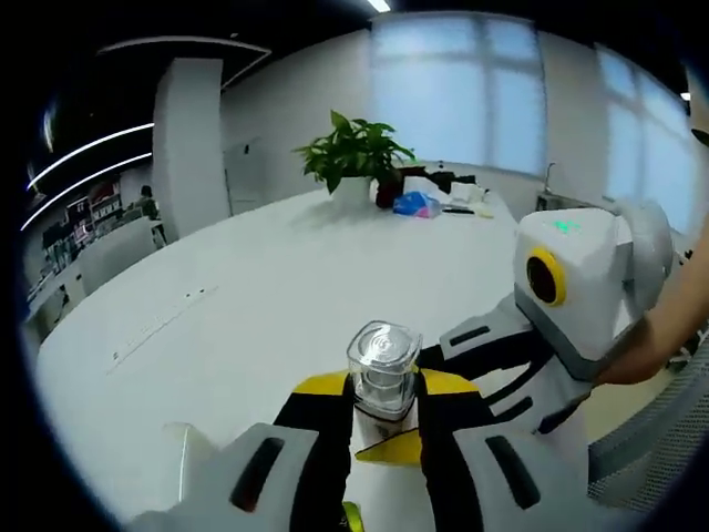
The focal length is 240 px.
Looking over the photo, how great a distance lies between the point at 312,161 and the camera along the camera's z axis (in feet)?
2.442

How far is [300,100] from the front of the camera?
1.895 metres

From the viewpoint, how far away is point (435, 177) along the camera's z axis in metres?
1.149

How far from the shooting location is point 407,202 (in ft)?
2.445

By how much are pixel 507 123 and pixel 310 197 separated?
1692 millimetres

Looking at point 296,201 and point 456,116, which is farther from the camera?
point 456,116

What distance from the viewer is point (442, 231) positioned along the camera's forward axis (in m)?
0.606

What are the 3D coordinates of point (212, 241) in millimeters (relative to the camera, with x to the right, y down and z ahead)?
(-536, -101, 617)

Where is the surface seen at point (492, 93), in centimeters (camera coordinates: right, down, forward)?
(96.5, -149.6, 135.7)

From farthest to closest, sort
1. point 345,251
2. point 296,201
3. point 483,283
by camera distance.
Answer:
point 296,201
point 345,251
point 483,283

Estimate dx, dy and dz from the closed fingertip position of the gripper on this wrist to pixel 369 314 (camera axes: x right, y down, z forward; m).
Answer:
(-0.008, 0.005, 0.181)

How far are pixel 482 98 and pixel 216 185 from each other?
9.469ft

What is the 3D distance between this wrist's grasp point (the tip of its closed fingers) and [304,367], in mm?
134

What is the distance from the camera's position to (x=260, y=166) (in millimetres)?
2386

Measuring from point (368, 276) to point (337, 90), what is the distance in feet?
7.462

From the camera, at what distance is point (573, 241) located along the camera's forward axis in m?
0.066

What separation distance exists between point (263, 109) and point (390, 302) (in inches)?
116.78

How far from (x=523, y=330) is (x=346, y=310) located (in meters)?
0.236

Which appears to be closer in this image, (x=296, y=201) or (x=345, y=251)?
(x=345, y=251)

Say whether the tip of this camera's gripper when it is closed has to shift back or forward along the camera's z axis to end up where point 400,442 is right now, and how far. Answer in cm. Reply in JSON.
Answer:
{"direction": "back", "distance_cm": 2.4}

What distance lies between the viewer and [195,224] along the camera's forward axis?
6.520ft

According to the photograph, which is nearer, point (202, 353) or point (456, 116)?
point (202, 353)

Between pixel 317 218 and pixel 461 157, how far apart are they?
155.5cm

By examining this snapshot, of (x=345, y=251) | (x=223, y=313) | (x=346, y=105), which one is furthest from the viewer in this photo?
(x=346, y=105)

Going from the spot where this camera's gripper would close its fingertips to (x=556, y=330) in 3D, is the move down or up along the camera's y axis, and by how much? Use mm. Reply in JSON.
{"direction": "up", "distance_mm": 22}

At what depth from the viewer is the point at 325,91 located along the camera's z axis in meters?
1.790

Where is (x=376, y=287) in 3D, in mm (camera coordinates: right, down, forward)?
(-2, 24, 364)
